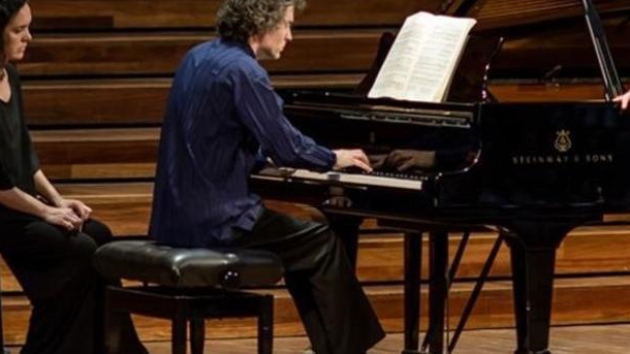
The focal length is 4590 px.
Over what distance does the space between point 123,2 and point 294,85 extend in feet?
3.48

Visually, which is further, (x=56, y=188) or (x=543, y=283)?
(x=56, y=188)

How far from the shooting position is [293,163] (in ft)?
36.7

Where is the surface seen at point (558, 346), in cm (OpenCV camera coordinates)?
(70, 49, 1317)

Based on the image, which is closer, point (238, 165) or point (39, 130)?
point (238, 165)

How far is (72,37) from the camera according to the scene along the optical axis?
1592 cm

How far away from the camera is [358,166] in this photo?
36.8 feet

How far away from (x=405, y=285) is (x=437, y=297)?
1.60 feet

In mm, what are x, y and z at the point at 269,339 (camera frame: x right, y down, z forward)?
(-112, 394, 11163)

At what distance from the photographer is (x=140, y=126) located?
15140mm

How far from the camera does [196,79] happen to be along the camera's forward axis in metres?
11.3

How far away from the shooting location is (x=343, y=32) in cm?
1641

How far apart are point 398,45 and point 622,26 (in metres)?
1.08

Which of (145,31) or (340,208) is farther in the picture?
(145,31)

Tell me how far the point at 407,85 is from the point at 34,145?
9.75ft

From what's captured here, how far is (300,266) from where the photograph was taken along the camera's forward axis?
1132 cm

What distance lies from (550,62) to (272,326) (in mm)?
3873

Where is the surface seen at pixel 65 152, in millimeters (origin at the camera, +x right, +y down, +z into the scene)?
(-780, -78, 14371)

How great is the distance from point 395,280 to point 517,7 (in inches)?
73.8

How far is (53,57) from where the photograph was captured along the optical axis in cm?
1559

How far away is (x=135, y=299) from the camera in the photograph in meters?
11.2
